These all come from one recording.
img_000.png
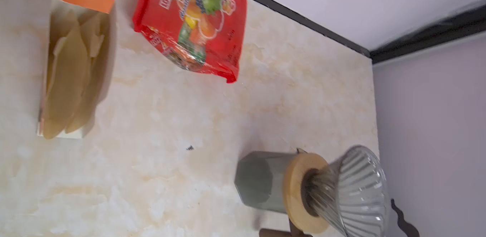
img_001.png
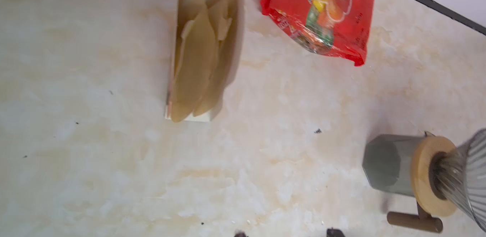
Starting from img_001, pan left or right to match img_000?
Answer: right
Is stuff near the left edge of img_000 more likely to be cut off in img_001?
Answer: no
